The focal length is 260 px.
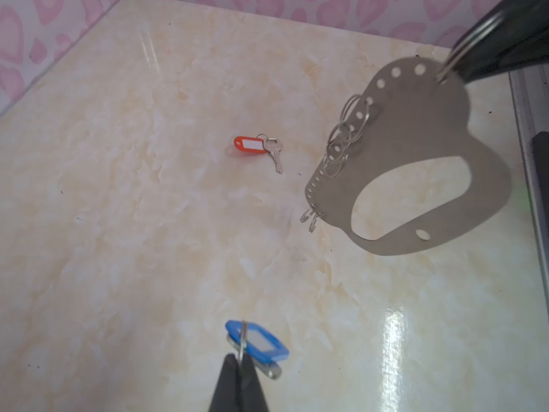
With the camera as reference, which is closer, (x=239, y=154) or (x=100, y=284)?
(x=100, y=284)

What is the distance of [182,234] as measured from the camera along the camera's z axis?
0.942 ft

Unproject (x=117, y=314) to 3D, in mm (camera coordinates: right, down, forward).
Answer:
(-156, 101, 238)

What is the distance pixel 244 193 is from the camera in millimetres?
321

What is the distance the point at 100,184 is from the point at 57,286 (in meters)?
0.121

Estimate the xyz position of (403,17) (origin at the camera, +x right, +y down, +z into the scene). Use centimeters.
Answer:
(23.0, -32.1, 53.9)

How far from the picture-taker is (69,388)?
0.205 meters

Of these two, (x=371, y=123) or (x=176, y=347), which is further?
(x=176, y=347)

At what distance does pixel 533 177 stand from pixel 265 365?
0.423m

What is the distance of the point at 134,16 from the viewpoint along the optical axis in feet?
1.621

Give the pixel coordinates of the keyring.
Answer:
(251, 145)

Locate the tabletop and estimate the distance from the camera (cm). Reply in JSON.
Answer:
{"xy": [73, 247], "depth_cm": 26.5}

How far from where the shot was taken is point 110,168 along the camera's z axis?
32.0 cm

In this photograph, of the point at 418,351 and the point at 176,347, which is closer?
the point at 176,347

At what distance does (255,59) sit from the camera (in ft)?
1.477

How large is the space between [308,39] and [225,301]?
1.444ft

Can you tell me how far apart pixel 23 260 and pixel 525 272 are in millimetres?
531

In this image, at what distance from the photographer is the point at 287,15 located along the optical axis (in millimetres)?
568

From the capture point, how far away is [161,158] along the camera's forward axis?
1.098 feet
